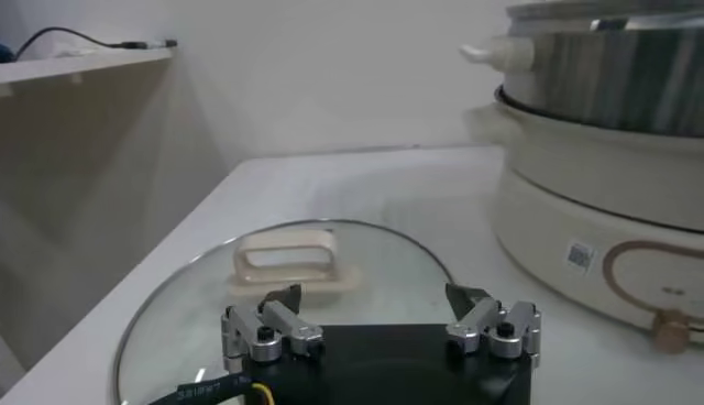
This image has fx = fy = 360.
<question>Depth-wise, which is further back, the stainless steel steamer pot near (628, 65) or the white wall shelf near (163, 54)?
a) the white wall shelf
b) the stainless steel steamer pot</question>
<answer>a) the white wall shelf</answer>
